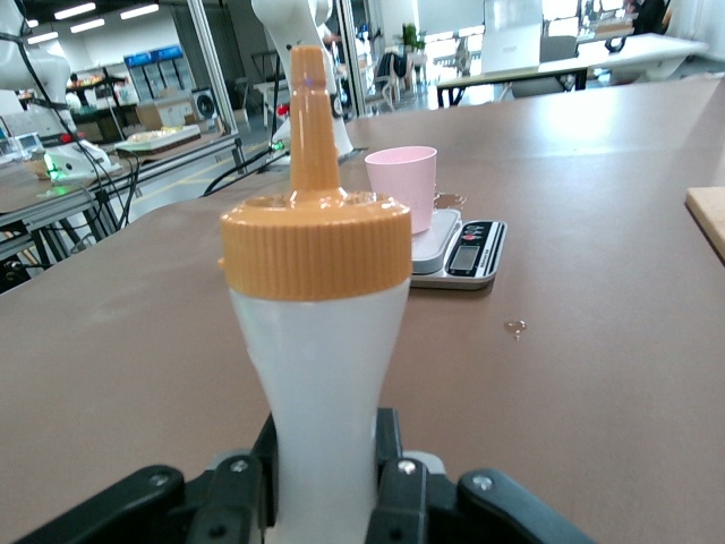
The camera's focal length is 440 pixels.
> Does the spot at <528, 347> fall at a range of less than 33 inches from the camera? (Y/N)
Y
> Please determine whether the spot at <33, 162> is closer to the camera than the spot at <42, 61>. (Y/N)
N
> How much distance separates the camera from the spot at <250, 185>?
38.1 inches
> What's the distance from my viewpoint to the spot at <474, 183>?
29.4 inches
> How far do you reckon the spot at <250, 185> is from the spot at <42, 61>?
38.3 inches
> Depth to the spot at <542, 372>, please.
12.5 inches
> what depth is the spot at <424, 422> at
11.6 inches
